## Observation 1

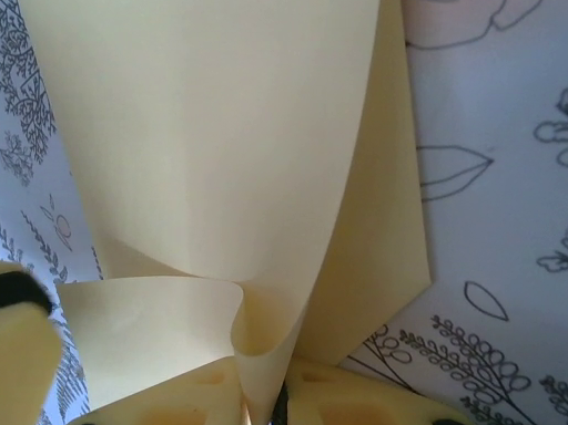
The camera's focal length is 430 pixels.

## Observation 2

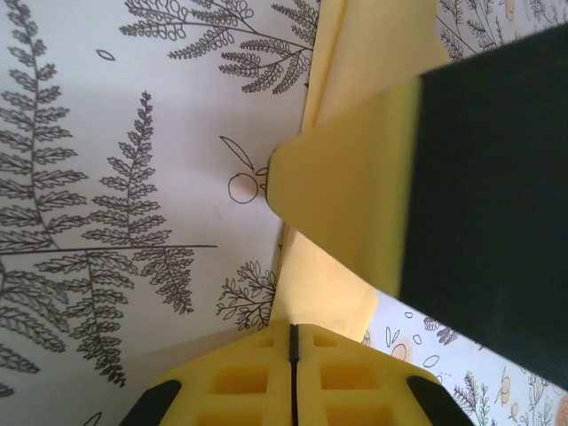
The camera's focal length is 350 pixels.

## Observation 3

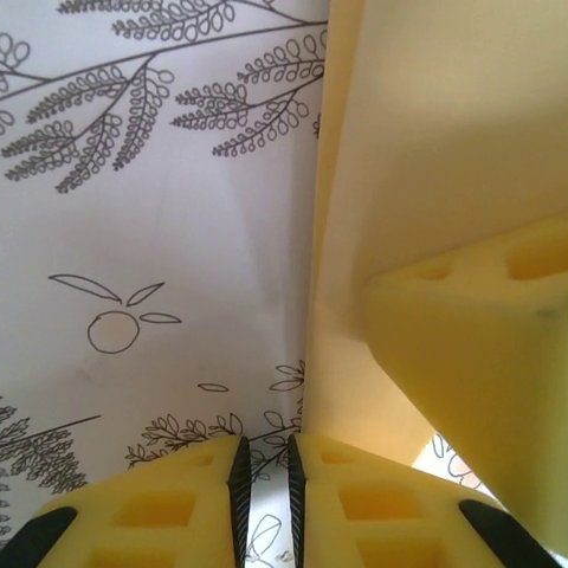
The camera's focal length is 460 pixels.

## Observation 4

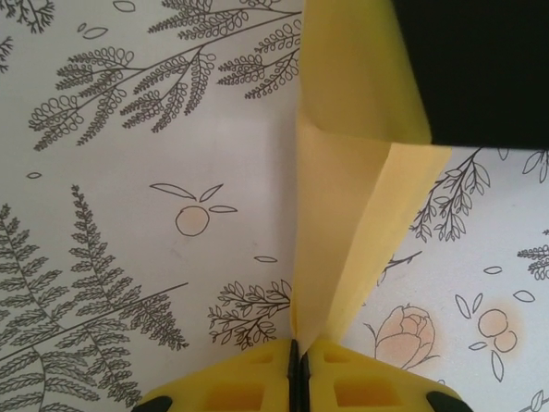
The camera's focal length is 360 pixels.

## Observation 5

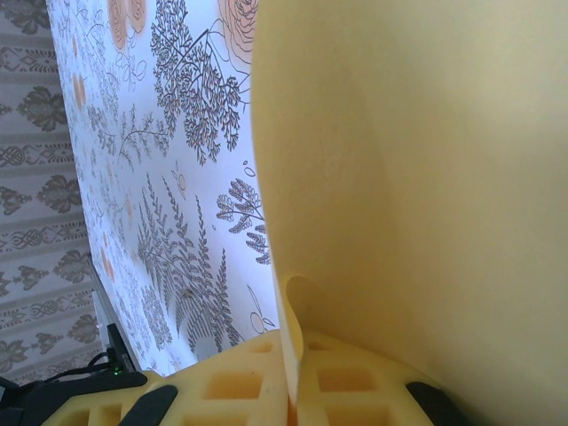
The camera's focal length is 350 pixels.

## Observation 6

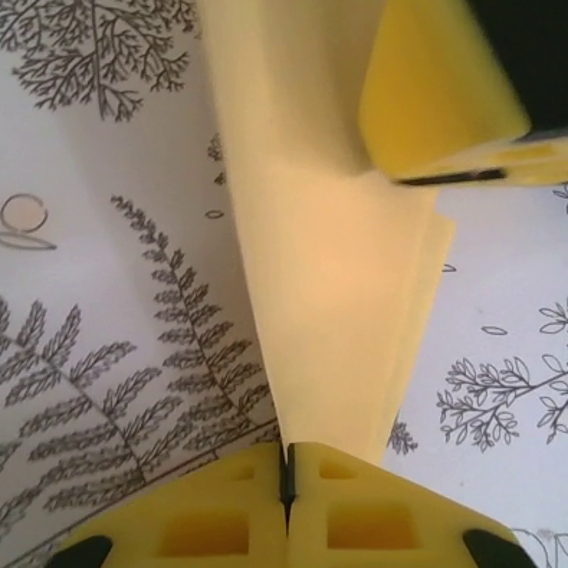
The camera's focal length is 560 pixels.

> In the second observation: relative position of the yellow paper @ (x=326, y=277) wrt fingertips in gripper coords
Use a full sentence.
Getting the fingertips onto the yellow paper @ (x=326, y=277) requires moving 1.0cm to the right, 1.1cm up and 1.4cm forward.
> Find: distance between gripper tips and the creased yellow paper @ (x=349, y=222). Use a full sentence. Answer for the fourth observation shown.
The straight-line distance between the gripper tips and the creased yellow paper @ (x=349, y=222) is 3.8cm.
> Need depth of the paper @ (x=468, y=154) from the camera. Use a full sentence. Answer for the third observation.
The paper @ (x=468, y=154) sits 7.9cm from the camera.
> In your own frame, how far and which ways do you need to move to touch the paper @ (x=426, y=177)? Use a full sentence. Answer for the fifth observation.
The hand-frame displacement from the fingertips to the paper @ (x=426, y=177) is 2.3cm to the right, 5.1cm up and 1.2cm back.
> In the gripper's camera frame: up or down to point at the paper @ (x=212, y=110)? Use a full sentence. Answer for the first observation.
The gripper, to aim squarely at the paper @ (x=212, y=110), must move in the image up.
